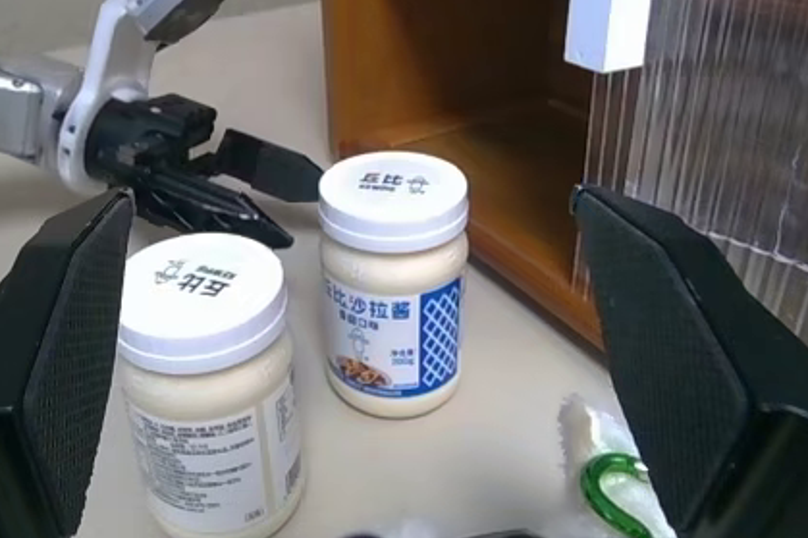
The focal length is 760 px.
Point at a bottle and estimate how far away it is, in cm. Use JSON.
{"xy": [394, 207], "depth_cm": 26.1}
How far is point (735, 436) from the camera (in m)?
0.068
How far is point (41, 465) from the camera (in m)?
0.070
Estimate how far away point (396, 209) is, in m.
0.259
